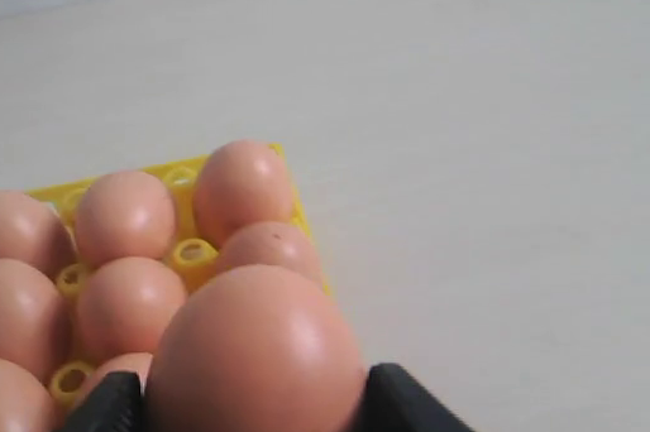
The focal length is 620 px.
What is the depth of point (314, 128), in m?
0.38
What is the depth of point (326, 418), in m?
0.10
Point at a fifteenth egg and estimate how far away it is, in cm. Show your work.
Pixel: (254, 378)
Opposite edges: (147, 404), (356, 420)
Span in pixels = √((356 - 147)² + (420 - 404)²) = 210 px
Physical span ≈ 3.6 cm
Distance = focal length × physical span / span in pixels = 620 × 3.6 / 210 = 10.6 cm
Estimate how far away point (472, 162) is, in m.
0.34
